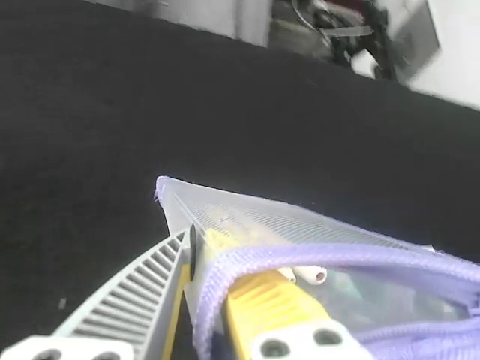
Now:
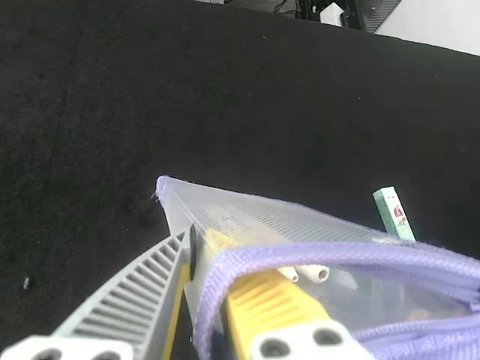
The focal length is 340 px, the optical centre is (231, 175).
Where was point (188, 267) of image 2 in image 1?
moved
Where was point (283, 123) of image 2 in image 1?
[320, 169]
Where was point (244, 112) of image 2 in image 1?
[282, 154]
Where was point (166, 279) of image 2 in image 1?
on the gripper
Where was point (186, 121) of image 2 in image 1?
[225, 156]
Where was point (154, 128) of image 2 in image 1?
[194, 160]
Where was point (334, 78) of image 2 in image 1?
[372, 130]
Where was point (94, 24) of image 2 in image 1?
[149, 56]
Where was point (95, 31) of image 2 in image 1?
[149, 63]
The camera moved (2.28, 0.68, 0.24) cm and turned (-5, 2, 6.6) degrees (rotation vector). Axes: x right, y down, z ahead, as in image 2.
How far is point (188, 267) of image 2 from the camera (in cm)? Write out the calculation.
Match in image 1: it moved, so can't triangulate
Depth by eye ≈ 12.3 cm
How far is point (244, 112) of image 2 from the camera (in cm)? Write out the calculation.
Match in image 1: (282, 154)
Lens distortion: small
With the camera's turn undone = (282, 154) rotated by (5, -2, -6.6) degrees = (266, 119)
Disparity in x = 266 - 244 = 22 px
Pixels from centre = 266 - 231 = 35 px
Depth = (focal length * move right - pixels from centre * move ahead) / disparity = (340 * 2.28 - 35 * 0.24) / 22 = (775.2 - 8.4) / 22 = 766.8 / 22 = 34.9 cm
